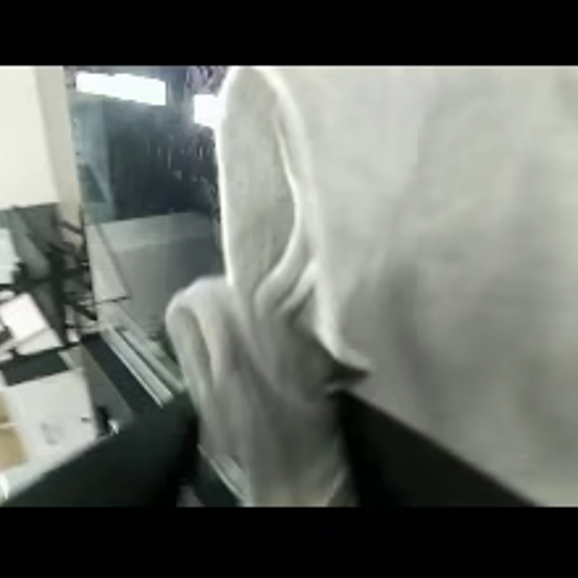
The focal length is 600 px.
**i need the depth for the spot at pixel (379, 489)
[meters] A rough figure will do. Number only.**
0.12

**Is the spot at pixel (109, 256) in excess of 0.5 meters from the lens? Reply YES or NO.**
YES.

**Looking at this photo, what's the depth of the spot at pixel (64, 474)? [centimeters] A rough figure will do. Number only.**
11

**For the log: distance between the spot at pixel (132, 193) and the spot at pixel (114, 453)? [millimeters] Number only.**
552

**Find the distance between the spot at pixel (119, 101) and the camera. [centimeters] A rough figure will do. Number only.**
61

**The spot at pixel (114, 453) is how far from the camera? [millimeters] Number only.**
115

